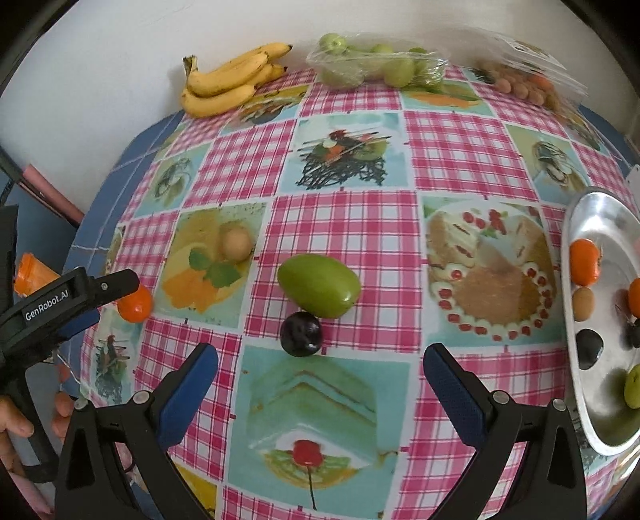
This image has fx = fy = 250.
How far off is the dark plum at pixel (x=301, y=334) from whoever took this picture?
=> ~13.9 centimeters.
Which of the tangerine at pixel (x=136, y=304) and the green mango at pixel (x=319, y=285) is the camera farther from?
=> The tangerine.
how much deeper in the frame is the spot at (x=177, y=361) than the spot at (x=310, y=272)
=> ~3.3 centimeters.
